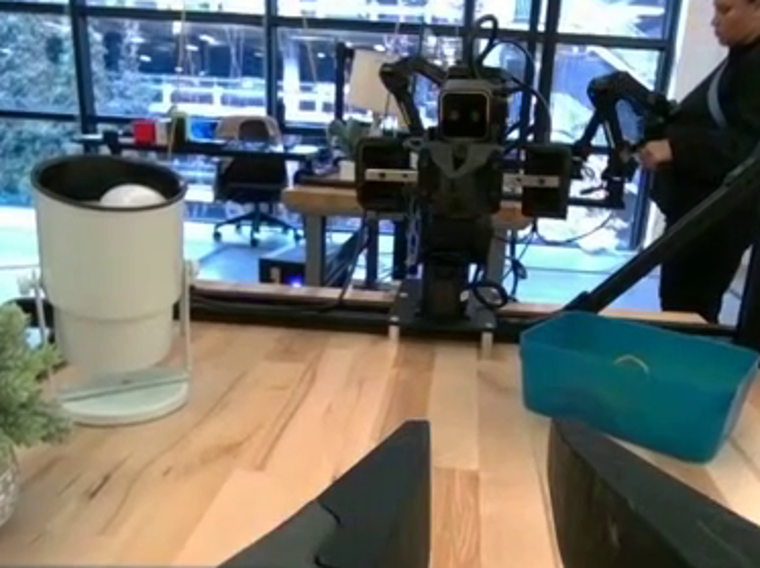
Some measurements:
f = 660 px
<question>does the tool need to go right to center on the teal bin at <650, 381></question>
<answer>Yep.</answer>
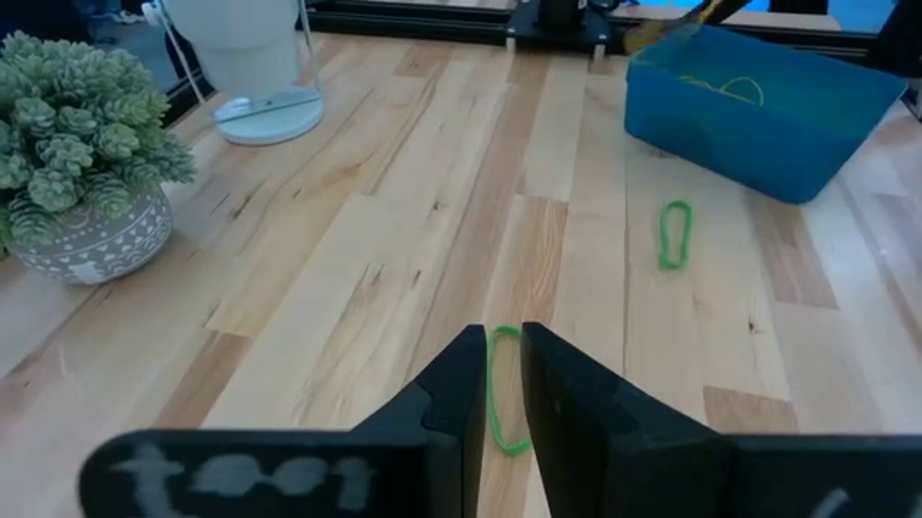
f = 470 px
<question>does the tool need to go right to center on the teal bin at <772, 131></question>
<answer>Yep.</answer>
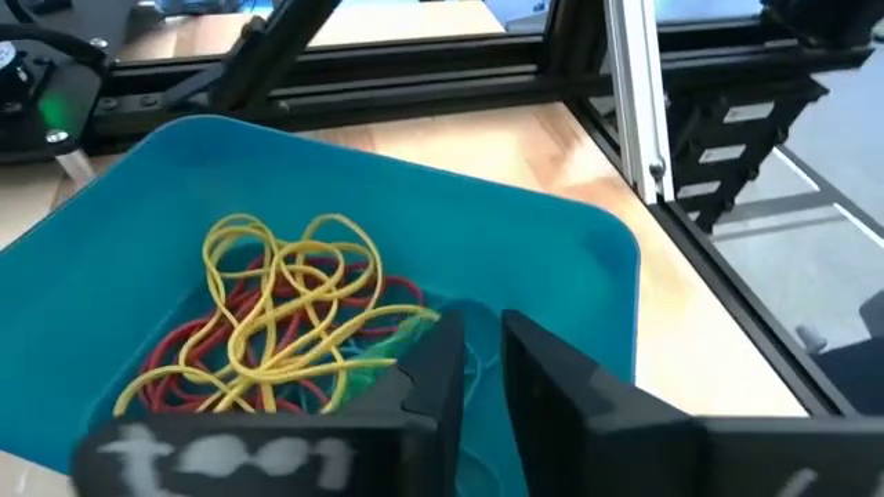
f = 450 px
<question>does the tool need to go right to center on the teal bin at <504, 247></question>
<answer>Yep.</answer>
